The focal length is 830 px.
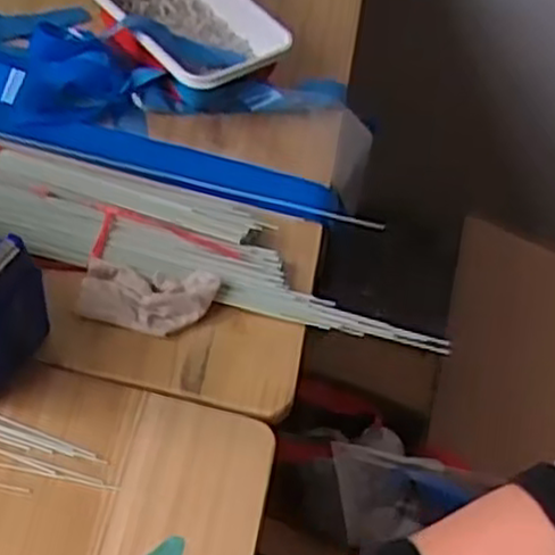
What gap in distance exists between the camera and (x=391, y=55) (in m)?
1.32

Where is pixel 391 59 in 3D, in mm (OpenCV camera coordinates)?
(168, -324, 1331)

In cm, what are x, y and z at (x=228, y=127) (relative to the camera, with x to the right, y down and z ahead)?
(-4.4, -12.7, 73.7)

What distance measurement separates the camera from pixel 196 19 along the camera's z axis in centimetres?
78.8

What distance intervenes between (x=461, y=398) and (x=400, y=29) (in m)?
0.54

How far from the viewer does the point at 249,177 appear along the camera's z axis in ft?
2.16

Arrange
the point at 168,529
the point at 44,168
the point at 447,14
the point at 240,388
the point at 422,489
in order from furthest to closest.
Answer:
the point at 447,14
the point at 422,489
the point at 44,168
the point at 240,388
the point at 168,529

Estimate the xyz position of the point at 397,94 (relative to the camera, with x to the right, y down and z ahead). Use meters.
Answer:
(0.189, -0.290, 1.419)

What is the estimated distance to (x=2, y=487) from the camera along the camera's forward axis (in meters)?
0.46

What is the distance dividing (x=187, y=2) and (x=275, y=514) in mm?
476

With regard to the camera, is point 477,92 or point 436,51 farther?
point 477,92

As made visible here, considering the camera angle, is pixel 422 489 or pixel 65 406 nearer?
pixel 65 406

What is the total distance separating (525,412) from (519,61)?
0.60 m

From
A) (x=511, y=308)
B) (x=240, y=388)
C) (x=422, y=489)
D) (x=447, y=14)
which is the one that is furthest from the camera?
(x=447, y=14)

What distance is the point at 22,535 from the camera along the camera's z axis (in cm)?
45.3

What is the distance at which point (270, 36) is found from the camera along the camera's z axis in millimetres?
771

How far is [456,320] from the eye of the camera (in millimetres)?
1089

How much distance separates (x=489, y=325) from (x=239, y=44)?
1.662ft

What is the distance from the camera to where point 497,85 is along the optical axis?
1472 mm

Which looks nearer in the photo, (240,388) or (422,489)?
(240,388)

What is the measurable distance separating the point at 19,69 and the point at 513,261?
2.001 ft

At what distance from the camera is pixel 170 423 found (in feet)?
1.71

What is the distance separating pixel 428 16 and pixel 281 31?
1.780ft
